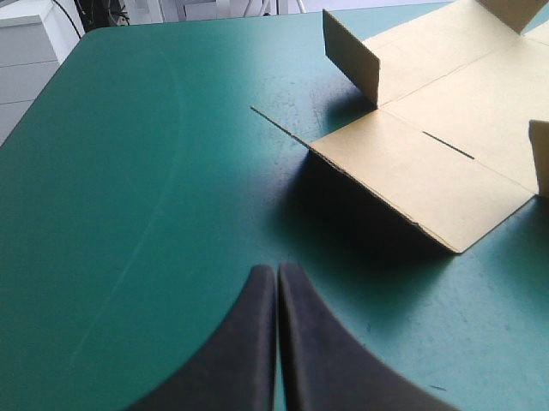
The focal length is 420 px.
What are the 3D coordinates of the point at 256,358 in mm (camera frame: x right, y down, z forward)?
(-3, 30, 73)

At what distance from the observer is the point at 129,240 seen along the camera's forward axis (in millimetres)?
357

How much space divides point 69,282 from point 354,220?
0.759ft

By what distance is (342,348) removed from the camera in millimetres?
75

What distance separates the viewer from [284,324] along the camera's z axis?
9.5cm

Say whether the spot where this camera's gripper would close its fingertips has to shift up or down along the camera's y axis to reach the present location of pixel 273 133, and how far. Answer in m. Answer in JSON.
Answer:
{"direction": "up", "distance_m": 0.087}

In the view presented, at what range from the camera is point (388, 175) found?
1.288 feet

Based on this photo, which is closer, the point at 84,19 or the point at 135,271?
the point at 135,271

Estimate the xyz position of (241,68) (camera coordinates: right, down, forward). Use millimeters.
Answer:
(-40, -158, 575)

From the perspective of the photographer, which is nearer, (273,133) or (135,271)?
(135,271)

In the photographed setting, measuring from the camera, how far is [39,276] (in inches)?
13.21

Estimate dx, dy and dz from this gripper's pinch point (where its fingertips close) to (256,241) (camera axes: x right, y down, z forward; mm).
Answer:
(-14, 15, 226)

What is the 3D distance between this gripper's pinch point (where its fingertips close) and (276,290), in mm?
20

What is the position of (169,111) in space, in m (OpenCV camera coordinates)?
(-0.120, -0.086, 0.503)

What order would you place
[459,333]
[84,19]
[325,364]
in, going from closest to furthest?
[325,364] → [459,333] → [84,19]

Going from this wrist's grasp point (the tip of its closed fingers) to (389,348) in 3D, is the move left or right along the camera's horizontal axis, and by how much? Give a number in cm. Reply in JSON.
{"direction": "right", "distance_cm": 7.4}

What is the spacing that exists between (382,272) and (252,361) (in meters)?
0.260

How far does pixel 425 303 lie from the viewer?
29.4 centimetres

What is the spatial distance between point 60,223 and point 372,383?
1.218 ft

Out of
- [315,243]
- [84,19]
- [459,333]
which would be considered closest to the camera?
[459,333]

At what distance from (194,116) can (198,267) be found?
0.221 metres

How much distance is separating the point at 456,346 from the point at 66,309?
26.9cm

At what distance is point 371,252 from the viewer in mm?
330

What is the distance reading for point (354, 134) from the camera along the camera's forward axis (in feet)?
1.454

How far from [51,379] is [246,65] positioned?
17.02 inches

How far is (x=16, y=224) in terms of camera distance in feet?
1.249
